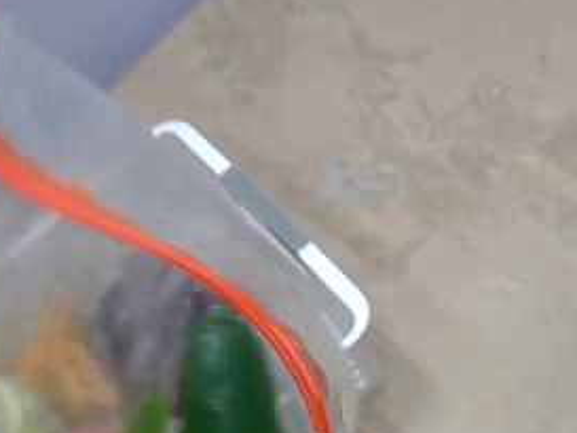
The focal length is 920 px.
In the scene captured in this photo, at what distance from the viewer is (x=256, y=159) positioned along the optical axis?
0.671 m

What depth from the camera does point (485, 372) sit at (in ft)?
1.757

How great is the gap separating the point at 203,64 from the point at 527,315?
338 millimetres

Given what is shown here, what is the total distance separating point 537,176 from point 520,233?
4.4cm

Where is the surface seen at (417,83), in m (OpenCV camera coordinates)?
(0.094, -0.096, 0.664)

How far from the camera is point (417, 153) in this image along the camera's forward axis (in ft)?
2.070

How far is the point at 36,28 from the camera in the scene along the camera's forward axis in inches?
28.14

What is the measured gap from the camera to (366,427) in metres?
0.541

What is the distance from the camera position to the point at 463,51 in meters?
0.664

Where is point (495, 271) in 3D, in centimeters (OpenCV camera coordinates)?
(13.0, 3.4, 56.7)

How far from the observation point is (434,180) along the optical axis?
61.5 centimetres

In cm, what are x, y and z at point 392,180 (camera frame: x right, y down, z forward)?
(7.2, -2.4, 62.6)

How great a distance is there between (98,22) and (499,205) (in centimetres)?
36.1

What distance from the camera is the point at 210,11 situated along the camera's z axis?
0.768 meters

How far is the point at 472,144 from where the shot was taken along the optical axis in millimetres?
621
